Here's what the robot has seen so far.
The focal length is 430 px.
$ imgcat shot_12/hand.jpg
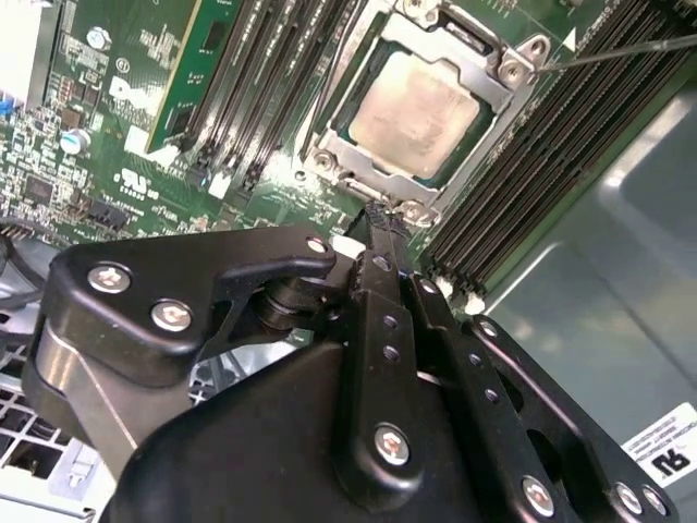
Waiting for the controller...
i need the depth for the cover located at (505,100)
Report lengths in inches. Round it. 7in
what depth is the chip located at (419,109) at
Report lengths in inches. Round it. 7in
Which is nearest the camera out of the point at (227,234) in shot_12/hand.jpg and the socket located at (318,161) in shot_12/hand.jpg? the point at (227,234) in shot_12/hand.jpg
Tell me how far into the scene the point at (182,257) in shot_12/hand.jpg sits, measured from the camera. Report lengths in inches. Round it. 3in
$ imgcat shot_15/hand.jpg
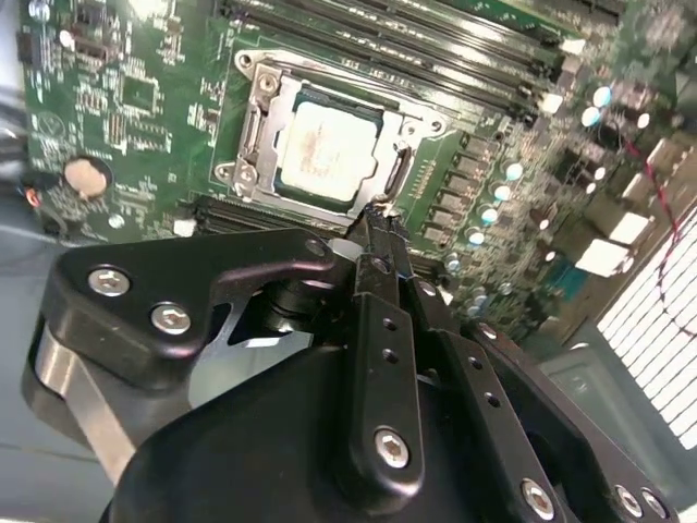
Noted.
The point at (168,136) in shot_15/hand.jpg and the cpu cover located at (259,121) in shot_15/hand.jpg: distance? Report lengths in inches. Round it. 2in
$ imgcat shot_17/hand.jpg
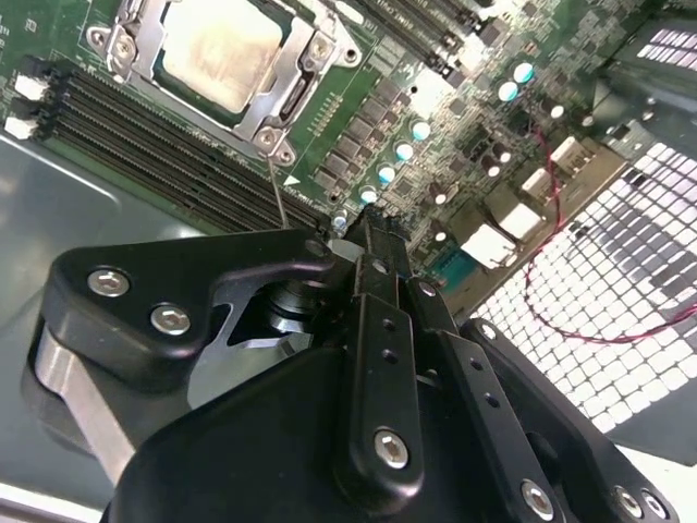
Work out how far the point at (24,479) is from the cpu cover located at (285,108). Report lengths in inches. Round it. 6in
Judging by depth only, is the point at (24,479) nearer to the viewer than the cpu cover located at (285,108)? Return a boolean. true
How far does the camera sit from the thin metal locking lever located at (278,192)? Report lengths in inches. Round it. 9in
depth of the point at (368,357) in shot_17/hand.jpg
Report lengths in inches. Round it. 3in
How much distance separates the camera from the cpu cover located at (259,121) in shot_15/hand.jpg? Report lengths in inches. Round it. 8in
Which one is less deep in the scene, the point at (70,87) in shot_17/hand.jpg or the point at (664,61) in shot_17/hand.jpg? the point at (664,61) in shot_17/hand.jpg
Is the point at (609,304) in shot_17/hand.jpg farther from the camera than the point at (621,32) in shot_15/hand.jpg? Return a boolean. false
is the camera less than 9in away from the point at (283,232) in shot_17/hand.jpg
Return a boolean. true
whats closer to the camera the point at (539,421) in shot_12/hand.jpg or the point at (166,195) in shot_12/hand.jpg the point at (539,421) in shot_12/hand.jpg
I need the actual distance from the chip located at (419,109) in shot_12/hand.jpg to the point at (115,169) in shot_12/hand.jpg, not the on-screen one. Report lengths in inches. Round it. 5in
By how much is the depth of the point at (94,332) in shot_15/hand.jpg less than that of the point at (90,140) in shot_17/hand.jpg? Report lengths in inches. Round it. 6in
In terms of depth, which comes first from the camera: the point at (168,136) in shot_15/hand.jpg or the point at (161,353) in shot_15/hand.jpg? the point at (161,353) in shot_15/hand.jpg
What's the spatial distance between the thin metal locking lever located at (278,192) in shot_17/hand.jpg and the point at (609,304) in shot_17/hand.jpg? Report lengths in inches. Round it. 6in
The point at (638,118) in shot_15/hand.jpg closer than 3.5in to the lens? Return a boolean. false
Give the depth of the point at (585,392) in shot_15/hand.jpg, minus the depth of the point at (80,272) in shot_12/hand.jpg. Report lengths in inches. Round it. 5in
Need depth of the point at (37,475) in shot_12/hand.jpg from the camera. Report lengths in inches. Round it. 8in
